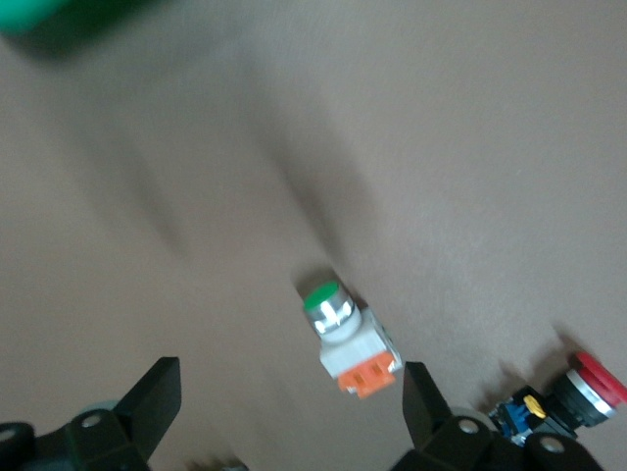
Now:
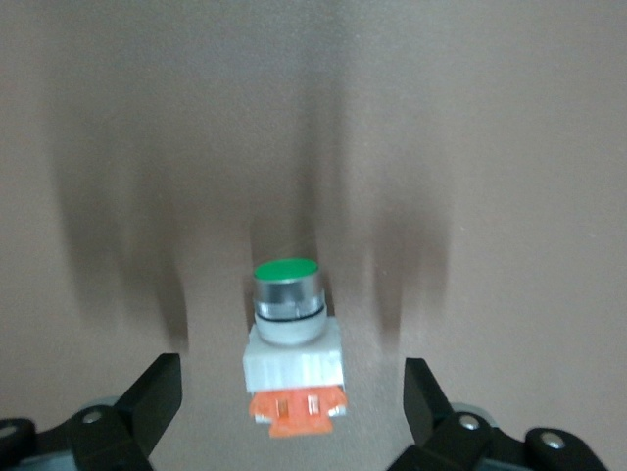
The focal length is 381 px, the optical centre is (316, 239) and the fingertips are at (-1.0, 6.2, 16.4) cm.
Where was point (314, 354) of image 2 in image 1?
[360, 339]
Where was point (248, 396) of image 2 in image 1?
[335, 380]
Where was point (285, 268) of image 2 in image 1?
[320, 294]
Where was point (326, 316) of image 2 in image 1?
[359, 310]
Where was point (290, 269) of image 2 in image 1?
[323, 293]
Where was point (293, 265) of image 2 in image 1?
[324, 290]
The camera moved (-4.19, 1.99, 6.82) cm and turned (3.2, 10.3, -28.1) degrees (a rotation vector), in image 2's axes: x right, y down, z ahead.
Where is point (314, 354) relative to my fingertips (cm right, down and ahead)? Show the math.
Same point in image 1: (360, 339)
Lens distortion: small
Without the rotation = (360, 339) rotated by (-3.2, -10.3, 28.1) degrees = (235, 355)
Shift in x = 235 − 314 = -79 px
Pixels from centre = 235 − 316 = -81 px
Depth = (focal length × move right − pixels from centre × move ahead) ÷ shift = (381 × (-4.19) − (-81) × 6.82) ÷ (-79) = (-1596.39 − (-552.42)) ÷ (-79) = -1043.97 ÷ (-79) = 13.2 cm
Right of the camera = (x − centre x) × depth ÷ focal length = (314 − 316) × 13.2 ÷ 381 = -0.1 cm
Down from the camera = (y − centre y) × depth ÷ focal length = (354 − 239) × 13.2 ÷ 381 = 4.0 cm
From the fingertips = (right, down, depth) − fingertips = (-0.1, 4.0, 13.2) − (-1.0, 6.2, 16.4) = (0.9, -2.2, -3.2) cm
If I closed now, would that point be between the fingertips? no
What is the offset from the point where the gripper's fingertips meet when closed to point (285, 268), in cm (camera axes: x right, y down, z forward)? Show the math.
Same point in image 1: (320, 294)
Lens distortion: small
Without the rotation = (320, 294) rotated by (-3.2, -10.3, 28.1) degrees = (221, 295)
Shift in x = 221 − 285 = -64 px
Pixels from centre = 221 − 316 = -95 px
Depth = (focal length × move right − pixels from centre × move ahead) ÷ shift = (381 × (-4.19) − (-95) × 6.82) ÷ (-64) = (-1596.39 − (-647.9)) ÷ (-64) = -948.49 ÷ (-64) = 14.8 cm
Right of the camera = (x − centre x) × depth ÷ focal length = (285 − 316) × 14.8 ÷ 381 = -1.2 cm
Down from the camera = (y − centre y) × depth ÷ focal length = (268 − 239) × 14.8 ÷ 381 = 1.1 cm
From the fingertips = (right, down, depth) − fingertips = (-1.2, 1.1, 14.8) − (-1.0, 6.2, 16.4) = (-0.2, -5.1, -1.6) cm
If I closed now, would that point be between the fingertips? no
